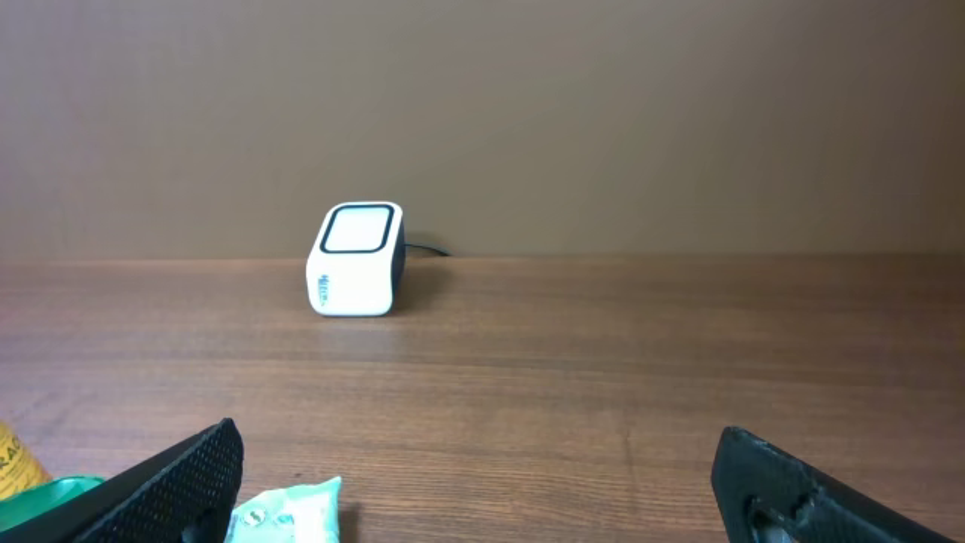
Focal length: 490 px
How much do the fingers need to go left or right to get in line with the pale teal wipes packet at column 290, row 515?
Left by 104 mm.
how far forward must the claw go to be level with the pale teal wipes packet at column 290, row 515
Roughly 115 mm.
For the pale teal wipes packet at column 290, row 515, give the up-or-down offset from the gripper's boresight in the wrist image.
Down by 164 mm.
